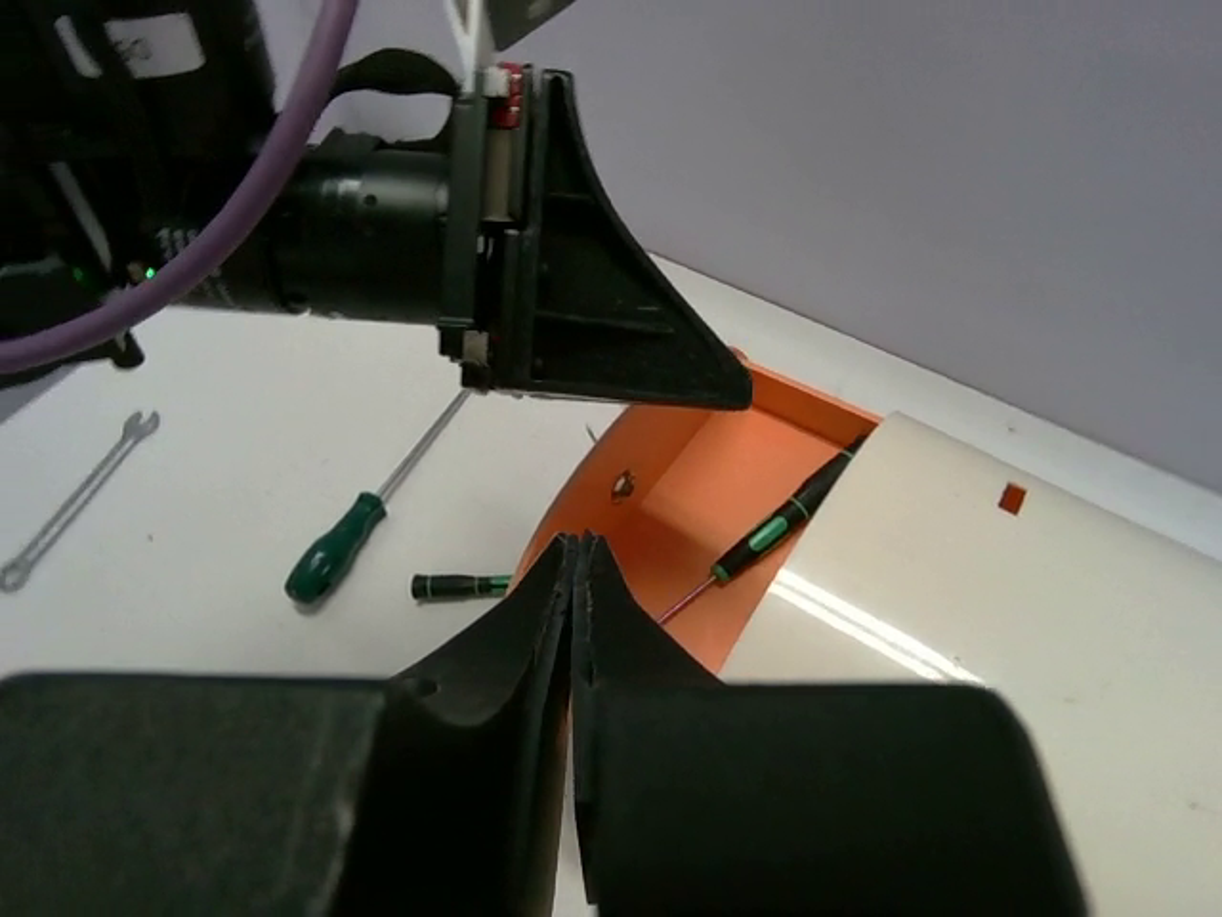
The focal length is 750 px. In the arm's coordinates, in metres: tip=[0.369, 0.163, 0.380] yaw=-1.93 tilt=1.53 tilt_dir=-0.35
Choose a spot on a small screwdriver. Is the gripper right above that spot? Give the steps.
Small screwdriver: pixel (728, 562)
Spot straight below the gripper: (670, 867)
Error right in the picture ~ 0.039 m
Error up in the picture ~ 0.094 m
Picture right, in the arm's axes = (cos(yaw), sin(yaw)) = (cos(-1.93), sin(-1.93)) = (-0.352, -0.936)
Picture up, in the arm's axes = (-sin(yaw), cos(yaw)) = (0.936, -0.352)
Move = error right * picture right + error up * picture up = 0.039 * (-0.352, -0.936) + 0.094 * (0.936, -0.352) = (0.074, -0.070) m
Target = tip + move = (0.369, 0.163) + (0.074, -0.070) = (0.443, 0.093) m
Length of the move = sqrt(0.074**2 + (-0.070)**2) = 0.102 m
Lined up (within 0.02 m)? 0.102 >= 0.02, so no
